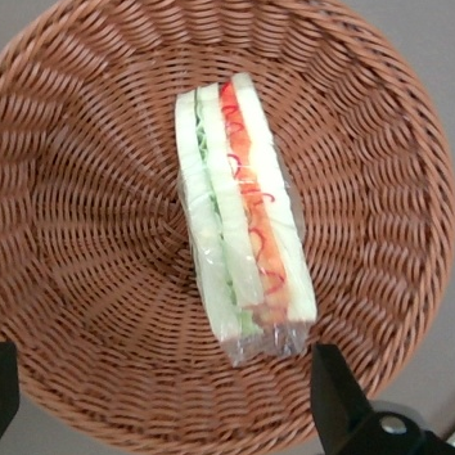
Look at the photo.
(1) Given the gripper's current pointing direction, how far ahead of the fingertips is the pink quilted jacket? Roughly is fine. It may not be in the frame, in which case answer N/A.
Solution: N/A
